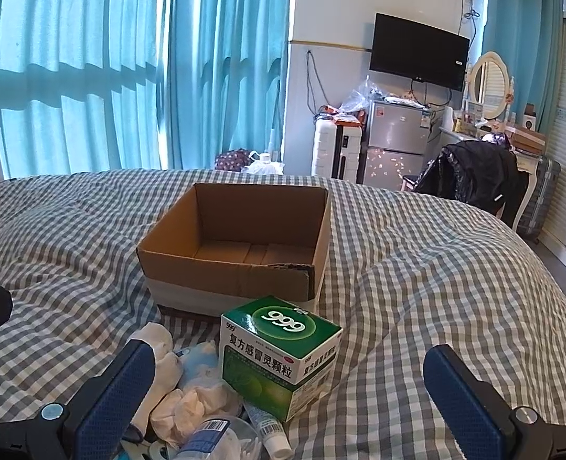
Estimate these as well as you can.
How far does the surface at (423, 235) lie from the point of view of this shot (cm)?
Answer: Close to 61.1 centimetres.
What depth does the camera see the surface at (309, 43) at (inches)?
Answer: It's 79.2 inches away.
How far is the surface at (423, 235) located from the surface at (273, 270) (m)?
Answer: 0.405 metres or so.
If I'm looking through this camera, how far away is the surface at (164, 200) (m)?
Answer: I'd say 0.667 metres.
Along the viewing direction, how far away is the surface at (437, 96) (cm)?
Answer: Close to 207.5 centimetres.
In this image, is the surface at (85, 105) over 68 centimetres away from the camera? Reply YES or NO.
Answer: YES
